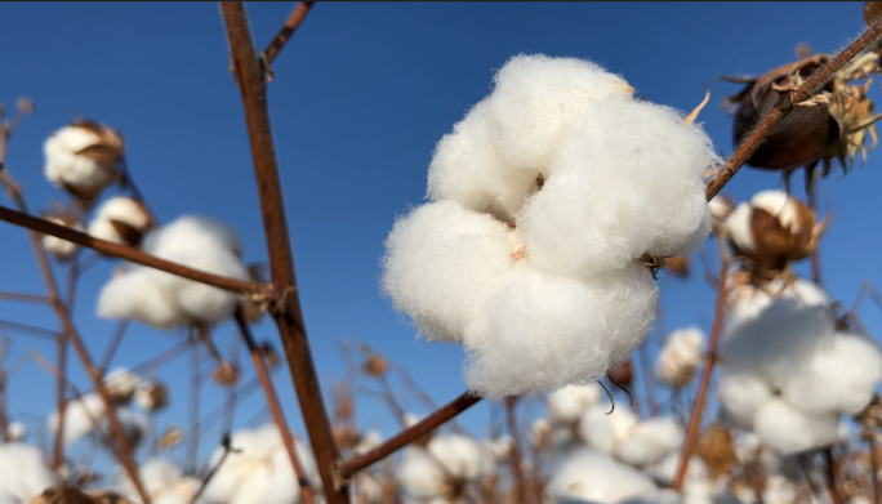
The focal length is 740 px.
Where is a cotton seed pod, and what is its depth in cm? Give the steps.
Pixel: (793, 128)
Endpoints: (773, 70), (796, 168)
Size in the image = √((796 − 773)² + (168 − 70)²) = 101 px
True size ≈ 3.3 cm
Depth = focal length × true size / size in the image = 740 × 3.3 / 101 = 24.2 cm
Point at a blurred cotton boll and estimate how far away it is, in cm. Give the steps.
Pixel: (173, 289)
Endpoints: (105, 317), (240, 241)
Size in the image = √((240 − 105)² + (317 − 241)²) = 155 px
True size ≈ 8.0 cm
Depth = focal length × true size / size in the image = 740 × 8.0 / 155 = 38.2 cm
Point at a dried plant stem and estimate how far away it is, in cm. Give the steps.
Pixel: (704, 371)
Endpoints: (678, 490), (720, 237)
Size in the image = √((720 − 678)² + (490 − 237)²) = 256 px
True size ≈ 12.8 cm
Depth = focal length × true size / size in the image = 740 × 12.8 / 256 = 37.0 cm
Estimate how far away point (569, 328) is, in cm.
16.5
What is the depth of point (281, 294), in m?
0.24
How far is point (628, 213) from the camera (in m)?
0.17
